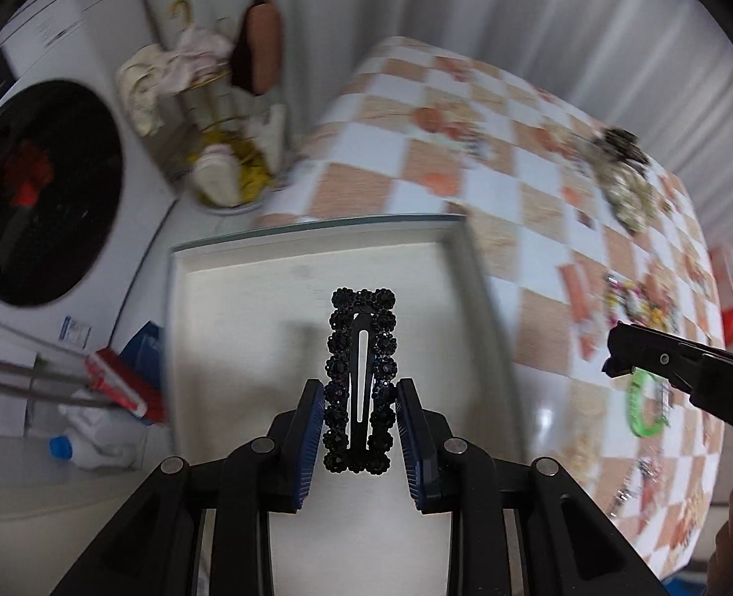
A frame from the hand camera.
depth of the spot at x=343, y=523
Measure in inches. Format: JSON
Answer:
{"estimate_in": 6.4}
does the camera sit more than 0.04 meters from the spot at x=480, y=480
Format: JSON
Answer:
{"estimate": true}
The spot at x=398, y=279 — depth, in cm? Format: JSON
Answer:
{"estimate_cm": 22.7}
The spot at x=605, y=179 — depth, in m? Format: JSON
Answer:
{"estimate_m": 0.316}
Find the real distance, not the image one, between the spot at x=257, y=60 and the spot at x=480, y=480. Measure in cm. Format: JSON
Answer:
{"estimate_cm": 75.9}
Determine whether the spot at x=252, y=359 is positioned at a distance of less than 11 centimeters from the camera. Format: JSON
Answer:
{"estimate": false}
